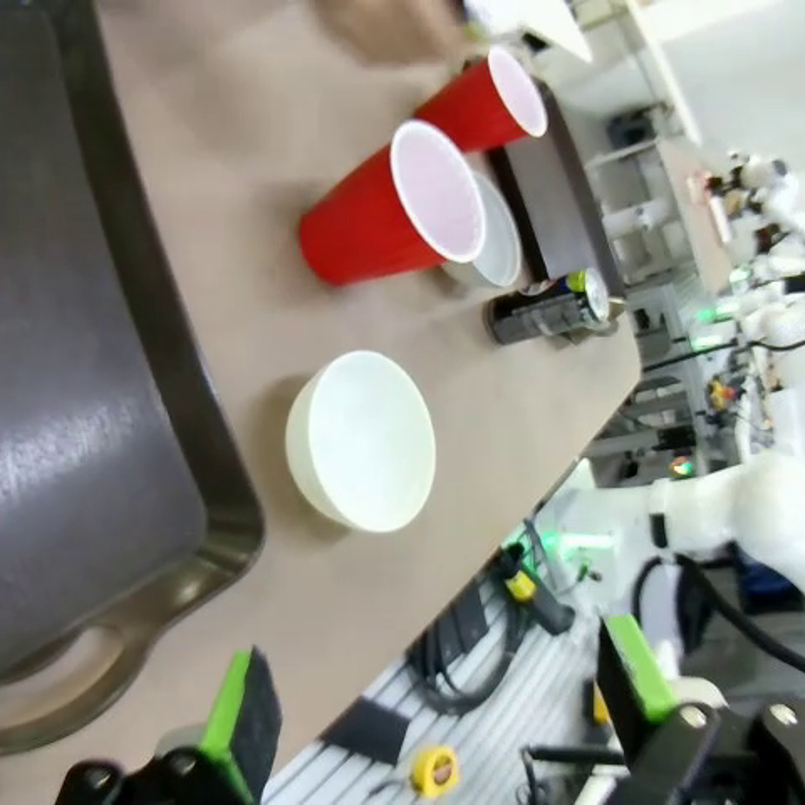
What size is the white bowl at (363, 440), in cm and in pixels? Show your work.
True span ~ 10.9 cm
Opposite edges: (359, 351), (359, 530)
Apparent span = 530 - 351 = 179 px
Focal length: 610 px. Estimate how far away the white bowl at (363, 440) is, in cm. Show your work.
Distance from the camera = focal length * true span / apparent span = 610 * 10.9 / 179 = 37.1 cm
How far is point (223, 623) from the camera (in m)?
0.316
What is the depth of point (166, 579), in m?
0.288
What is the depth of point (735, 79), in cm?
330.4
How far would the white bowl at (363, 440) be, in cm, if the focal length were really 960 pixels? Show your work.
Distance from the camera = focal length * true span / apparent span = 960 * 10.9 / 179 = 58.5 cm
